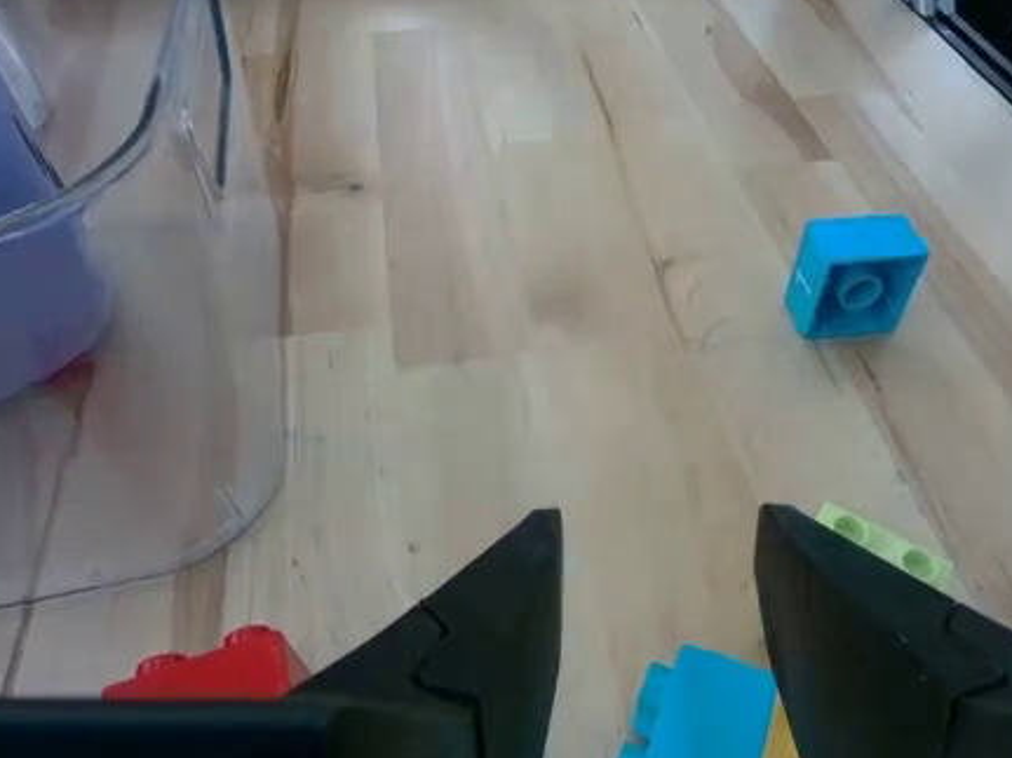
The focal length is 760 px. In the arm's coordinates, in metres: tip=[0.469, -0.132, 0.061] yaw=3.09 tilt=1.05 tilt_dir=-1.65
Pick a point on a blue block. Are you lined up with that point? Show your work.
Blue block: pixel (696, 726)
Spot straight below the gripper: (639, 665)
Gap right in the picture ≈ 0.010 m
Gap up in the picture ≈ -0.013 m
Picture right, in the arm's axes = (cos(yaw), sin(yaw)) = (cos(3.09), sin(3.09)) = (-0.999, 0.052)
Picture up, in the arm's axes = (-sin(yaw), cos(yaw)) = (-0.052, -0.999)
Move = gap right × picture right + gap up × picture up = 0.010 × (-0.999, 0.052) + (-0.013) × (-0.052, -0.999) = (-0.009, 0.014) m
Goal = tip + move = (0.469, -0.132) + (-0.009, 0.014) = (0.460, -0.118) m
Distance to move = √((-0.009)² + 0.014²) = 0.017 m
Lined up (within 0.02 m)? 0.017 < 0.02, so yes
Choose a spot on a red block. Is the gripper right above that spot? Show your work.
Red block: pixel (217, 665)
Spot straight below the gripper: (639, 665)
Gap right in the picture ≈ -0.079 m
Gap up in the picture ≈ -0.003 m
Picture right, in the arm's axes = (cos(yaw), sin(yaw)) = (cos(3.09), sin(3.09)) = (-0.999, 0.052)
Picture up, in the arm's axes = (-sin(yaw), cos(yaw)) = (-0.052, -0.999)
Move = gap right × picture right + gap up × picture up = -0.079 × (-0.999, 0.052) + (-0.003) × (-0.052, -0.999) = (0.079, -0.001) m
Goal = tip + move = (0.469, -0.132) + (0.079, -0.001) = (0.548, -0.133) m
Distance to move = √(0.079² + (-0.001)²) = 0.079 m
Lined up (within 0.02 m)? 0.079 ≥ 0.02, so no
